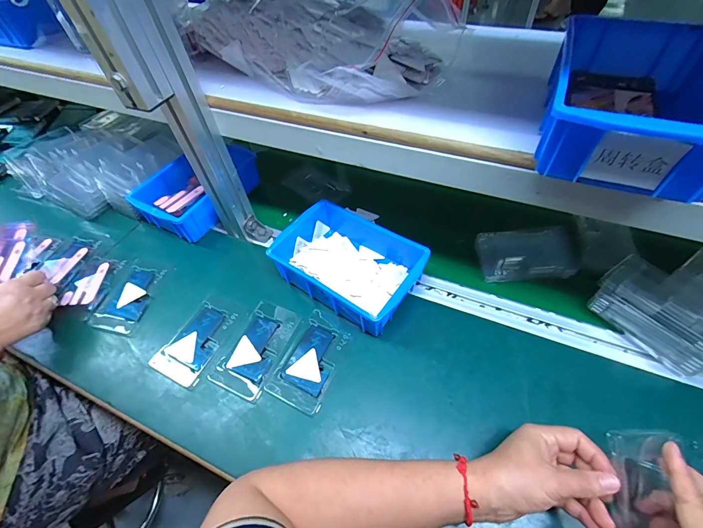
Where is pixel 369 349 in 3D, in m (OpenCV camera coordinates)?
(0.024, 0.114, 0.458)

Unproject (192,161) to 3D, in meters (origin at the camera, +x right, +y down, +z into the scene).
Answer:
(-0.222, -0.143, 0.478)

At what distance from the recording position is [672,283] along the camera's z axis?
41.7 cm

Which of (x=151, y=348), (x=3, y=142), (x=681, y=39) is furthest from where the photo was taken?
(x=3, y=142)

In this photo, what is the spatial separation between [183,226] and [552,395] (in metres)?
0.575

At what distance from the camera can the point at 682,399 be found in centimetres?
39.2

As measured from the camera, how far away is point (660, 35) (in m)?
0.327

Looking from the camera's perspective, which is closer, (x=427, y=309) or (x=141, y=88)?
(x=141, y=88)

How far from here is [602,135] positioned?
248 millimetres

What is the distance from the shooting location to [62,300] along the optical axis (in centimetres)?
52.3

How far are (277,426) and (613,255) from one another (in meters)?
0.517

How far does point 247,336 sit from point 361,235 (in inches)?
9.08

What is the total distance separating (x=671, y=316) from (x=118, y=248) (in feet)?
2.663

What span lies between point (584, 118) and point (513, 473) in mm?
292

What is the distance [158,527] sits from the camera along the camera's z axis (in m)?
0.923

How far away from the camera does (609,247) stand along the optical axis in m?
0.500

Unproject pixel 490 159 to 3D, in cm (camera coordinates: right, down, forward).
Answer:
(13.7, -10.3, 33.8)

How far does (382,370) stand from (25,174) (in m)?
0.781

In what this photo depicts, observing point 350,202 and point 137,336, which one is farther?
point 350,202

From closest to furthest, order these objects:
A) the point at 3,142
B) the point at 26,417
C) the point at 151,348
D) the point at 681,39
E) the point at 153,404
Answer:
the point at 681,39, the point at 153,404, the point at 151,348, the point at 26,417, the point at 3,142

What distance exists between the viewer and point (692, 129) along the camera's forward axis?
0.219 meters

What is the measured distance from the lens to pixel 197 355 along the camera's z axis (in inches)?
18.23

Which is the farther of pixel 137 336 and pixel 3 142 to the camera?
pixel 3 142
